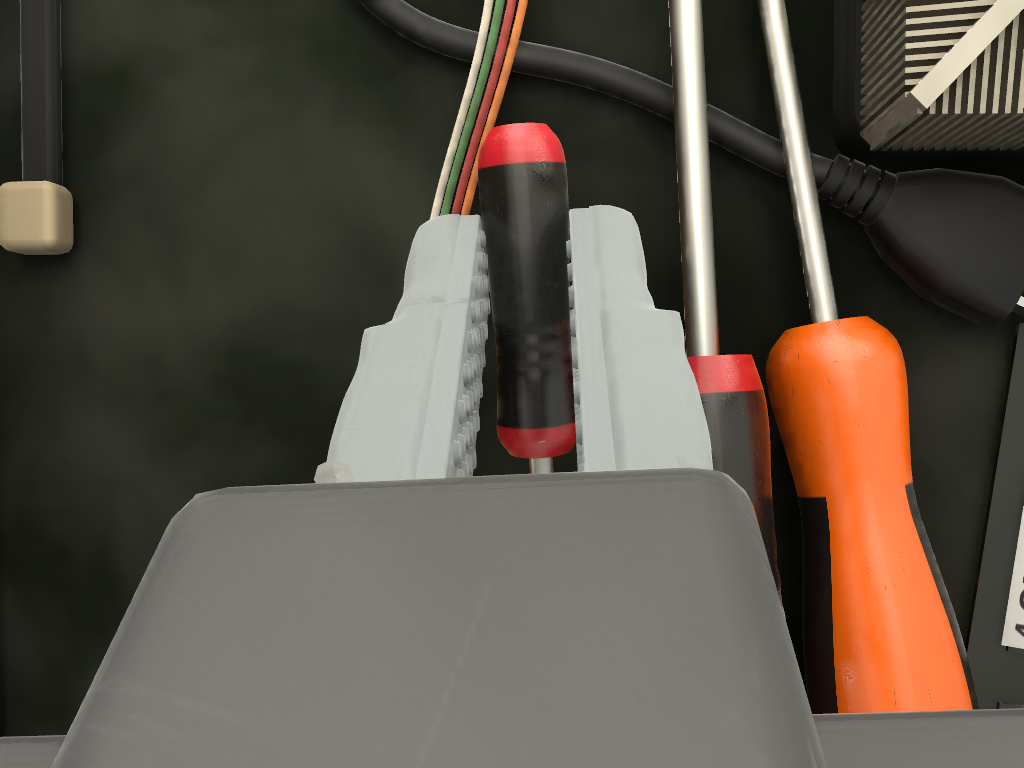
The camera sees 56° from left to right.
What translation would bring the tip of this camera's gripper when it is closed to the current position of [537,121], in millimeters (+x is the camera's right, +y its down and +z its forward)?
(2, -30, 27)

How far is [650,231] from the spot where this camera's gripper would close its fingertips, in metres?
0.036

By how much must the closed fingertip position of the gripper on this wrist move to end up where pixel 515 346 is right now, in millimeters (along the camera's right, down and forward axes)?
(-2, 16, -5)

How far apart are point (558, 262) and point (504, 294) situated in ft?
0.034

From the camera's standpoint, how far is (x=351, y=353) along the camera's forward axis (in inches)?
7.72

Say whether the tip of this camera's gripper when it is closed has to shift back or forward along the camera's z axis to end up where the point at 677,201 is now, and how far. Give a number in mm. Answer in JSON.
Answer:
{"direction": "forward", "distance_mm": 25}

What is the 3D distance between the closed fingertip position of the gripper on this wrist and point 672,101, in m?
0.047

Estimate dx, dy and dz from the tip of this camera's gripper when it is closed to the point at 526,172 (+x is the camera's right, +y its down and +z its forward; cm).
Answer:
(0.0, -1.2, -1.1)

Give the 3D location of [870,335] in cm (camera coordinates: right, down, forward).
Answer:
(6.3, -0.8, 16.8)

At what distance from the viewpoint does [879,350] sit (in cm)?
16.7

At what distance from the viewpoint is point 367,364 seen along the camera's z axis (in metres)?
0.124

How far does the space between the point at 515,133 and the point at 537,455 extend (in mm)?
54

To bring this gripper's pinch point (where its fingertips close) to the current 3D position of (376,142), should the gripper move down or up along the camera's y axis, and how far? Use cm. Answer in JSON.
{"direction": "up", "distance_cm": 2.7}

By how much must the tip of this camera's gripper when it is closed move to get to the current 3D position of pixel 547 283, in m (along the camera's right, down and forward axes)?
(0.003, 0.006, -0.007)

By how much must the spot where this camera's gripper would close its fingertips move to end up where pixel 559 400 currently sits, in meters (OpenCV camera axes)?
(0.005, 0.025, -0.004)

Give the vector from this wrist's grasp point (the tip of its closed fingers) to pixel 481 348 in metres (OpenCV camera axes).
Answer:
(-0.008, 0.017, -0.015)

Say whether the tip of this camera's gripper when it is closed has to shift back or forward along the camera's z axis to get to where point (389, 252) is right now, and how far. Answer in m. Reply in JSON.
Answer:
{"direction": "forward", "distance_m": 0.029}

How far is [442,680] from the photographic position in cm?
4.0

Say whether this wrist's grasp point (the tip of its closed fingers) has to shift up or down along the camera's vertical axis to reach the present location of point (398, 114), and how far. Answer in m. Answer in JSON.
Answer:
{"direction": "up", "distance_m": 0.032}
